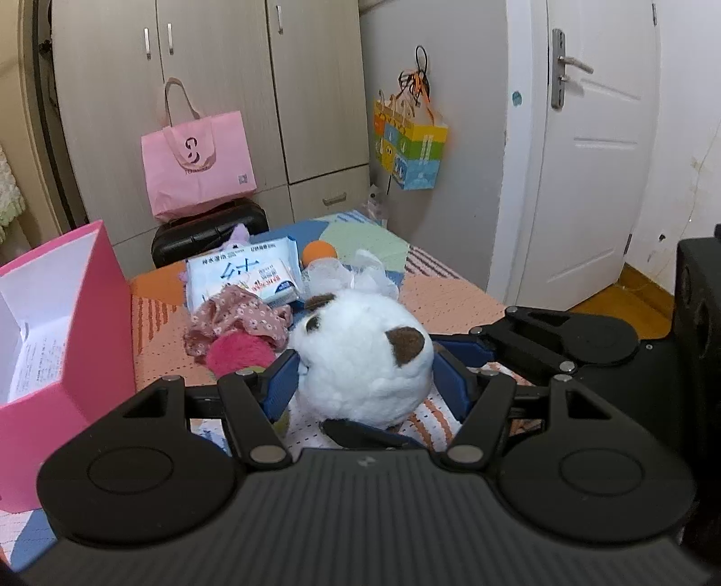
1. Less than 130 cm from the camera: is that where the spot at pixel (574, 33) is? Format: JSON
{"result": true}
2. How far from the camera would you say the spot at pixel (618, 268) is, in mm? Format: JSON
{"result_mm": 1253}
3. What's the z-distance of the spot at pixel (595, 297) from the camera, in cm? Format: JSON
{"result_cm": 127.3}
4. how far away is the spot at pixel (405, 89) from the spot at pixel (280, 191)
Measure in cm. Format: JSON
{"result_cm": 54.8}
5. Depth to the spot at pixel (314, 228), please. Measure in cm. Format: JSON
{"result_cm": 49.0}
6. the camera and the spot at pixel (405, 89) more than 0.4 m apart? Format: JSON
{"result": true}
